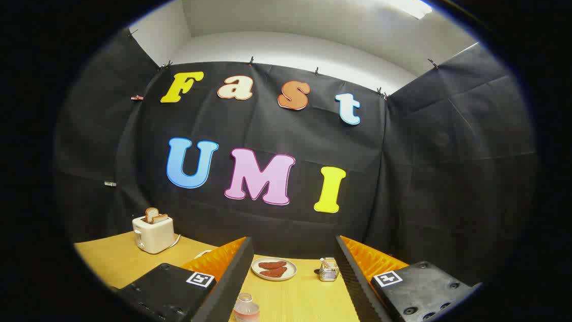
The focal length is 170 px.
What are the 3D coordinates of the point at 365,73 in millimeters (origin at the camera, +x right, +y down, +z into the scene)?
(728, -962, 1242)

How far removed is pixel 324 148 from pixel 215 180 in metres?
0.637

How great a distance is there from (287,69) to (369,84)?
0.706m

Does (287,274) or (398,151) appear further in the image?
(398,151)

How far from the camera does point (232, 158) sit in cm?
86.5

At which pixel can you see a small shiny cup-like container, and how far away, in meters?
(328, 271), 0.490 meters

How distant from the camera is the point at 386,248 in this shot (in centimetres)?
71.5

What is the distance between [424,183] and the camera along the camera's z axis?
639 millimetres

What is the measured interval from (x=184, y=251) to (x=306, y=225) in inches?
26.22

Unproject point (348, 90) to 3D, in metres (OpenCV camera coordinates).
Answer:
(0.443, -0.596, 1.058)

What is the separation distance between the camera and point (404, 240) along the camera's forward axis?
24.40 inches

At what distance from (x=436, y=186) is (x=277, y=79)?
1.191 meters

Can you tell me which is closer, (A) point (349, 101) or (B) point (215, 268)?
(B) point (215, 268)

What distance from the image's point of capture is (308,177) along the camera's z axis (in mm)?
888

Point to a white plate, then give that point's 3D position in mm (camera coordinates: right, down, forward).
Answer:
(274, 269), at (-59, 520, 565)

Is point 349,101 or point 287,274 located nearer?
point 287,274

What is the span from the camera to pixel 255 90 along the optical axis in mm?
971

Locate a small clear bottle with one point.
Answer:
[246,311]

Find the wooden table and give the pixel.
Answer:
(298, 306)

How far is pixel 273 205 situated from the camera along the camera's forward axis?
0.834m

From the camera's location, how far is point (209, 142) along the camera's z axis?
870 mm

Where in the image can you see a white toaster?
[153,233]
